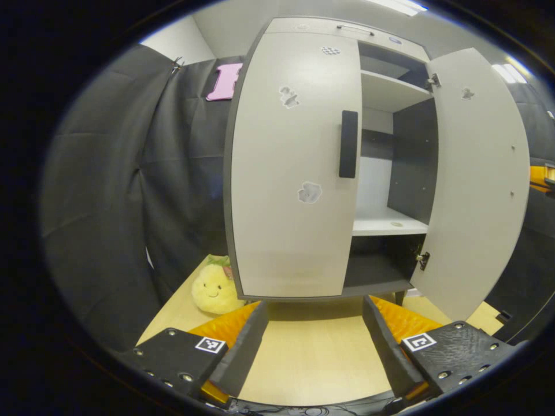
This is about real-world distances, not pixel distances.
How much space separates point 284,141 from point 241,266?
1.050ft

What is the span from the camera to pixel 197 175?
2.761 ft

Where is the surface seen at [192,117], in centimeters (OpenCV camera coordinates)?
(-46.1, -51.8, 77.4)

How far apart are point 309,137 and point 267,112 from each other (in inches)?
4.01

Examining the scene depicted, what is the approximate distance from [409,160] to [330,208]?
0.384m

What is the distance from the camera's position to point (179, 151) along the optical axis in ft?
2.630

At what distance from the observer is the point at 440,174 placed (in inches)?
12.68

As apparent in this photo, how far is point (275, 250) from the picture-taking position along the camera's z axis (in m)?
0.391

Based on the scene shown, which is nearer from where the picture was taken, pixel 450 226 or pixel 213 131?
pixel 450 226

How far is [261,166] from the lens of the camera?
13.73 inches

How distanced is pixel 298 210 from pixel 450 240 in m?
0.369

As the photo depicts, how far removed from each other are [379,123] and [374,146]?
10.8cm

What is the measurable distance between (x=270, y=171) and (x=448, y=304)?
53.3 centimetres

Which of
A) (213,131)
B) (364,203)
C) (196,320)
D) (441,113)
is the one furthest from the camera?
(213,131)

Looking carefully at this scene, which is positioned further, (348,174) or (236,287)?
(236,287)

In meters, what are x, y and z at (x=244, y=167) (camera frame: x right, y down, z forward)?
(-0.067, -0.090, 0.351)

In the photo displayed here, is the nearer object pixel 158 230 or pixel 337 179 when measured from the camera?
pixel 337 179

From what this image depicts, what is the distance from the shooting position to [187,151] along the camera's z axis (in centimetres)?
80.8

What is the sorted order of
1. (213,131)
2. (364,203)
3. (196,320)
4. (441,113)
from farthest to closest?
(213,131)
(364,203)
(196,320)
(441,113)

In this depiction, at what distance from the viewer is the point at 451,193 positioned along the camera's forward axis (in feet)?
0.926

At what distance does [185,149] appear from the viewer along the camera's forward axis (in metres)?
0.804

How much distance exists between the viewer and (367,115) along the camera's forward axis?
539mm

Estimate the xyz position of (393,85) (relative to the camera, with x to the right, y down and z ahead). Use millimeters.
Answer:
(286, -384, 312)
